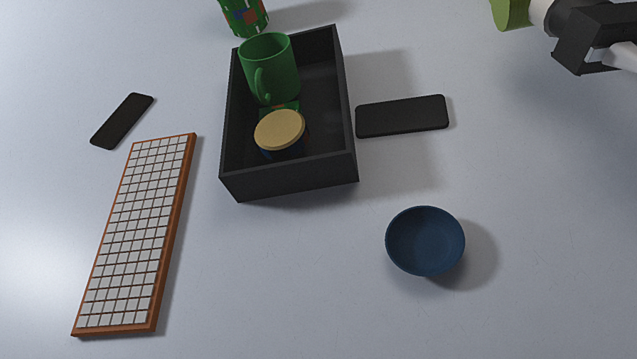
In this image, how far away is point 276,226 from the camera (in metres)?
0.636

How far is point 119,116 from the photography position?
866 mm

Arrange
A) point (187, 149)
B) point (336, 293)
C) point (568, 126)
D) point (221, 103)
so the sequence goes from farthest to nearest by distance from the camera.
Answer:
point (221, 103)
point (187, 149)
point (568, 126)
point (336, 293)

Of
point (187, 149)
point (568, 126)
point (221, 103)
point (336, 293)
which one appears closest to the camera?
point (336, 293)

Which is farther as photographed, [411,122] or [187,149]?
[187,149]

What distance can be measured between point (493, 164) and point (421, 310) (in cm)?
24.0

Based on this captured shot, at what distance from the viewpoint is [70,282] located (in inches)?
26.33

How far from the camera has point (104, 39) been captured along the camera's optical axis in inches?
42.25

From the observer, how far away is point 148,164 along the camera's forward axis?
75.6 centimetres

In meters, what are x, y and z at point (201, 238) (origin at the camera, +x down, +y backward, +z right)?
(0.093, -0.655, -0.183)

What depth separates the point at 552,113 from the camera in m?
0.631

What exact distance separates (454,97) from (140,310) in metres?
0.585

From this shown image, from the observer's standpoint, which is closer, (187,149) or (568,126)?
(568,126)

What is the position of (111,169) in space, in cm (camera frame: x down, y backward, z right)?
(-2.0, -79.4, -39.2)

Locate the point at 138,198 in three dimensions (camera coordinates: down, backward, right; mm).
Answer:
(32, -712, -307)

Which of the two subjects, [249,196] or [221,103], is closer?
[249,196]

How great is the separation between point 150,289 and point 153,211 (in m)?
0.136

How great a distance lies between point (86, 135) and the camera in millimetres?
869

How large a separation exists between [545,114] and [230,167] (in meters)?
0.489

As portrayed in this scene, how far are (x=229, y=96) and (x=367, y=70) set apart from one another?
25.8 cm

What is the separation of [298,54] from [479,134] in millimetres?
370

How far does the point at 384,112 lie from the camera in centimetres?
70.1

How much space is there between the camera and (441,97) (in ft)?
2.263
